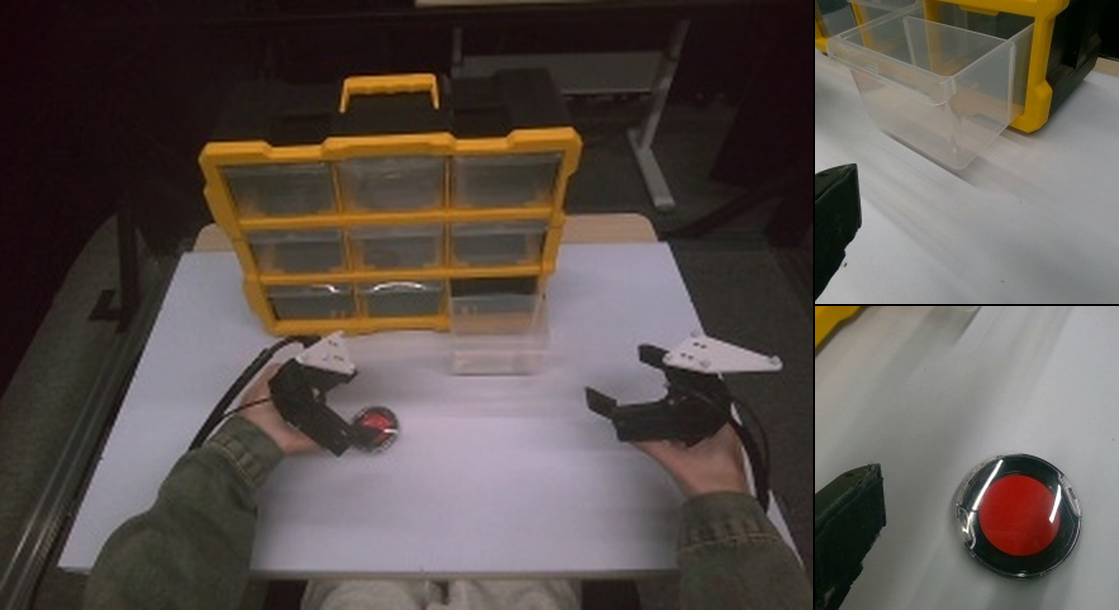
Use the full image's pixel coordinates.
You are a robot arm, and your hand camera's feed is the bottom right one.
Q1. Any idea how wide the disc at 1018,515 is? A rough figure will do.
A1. 63 mm.

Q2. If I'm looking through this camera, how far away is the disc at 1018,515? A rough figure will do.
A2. 139 mm.

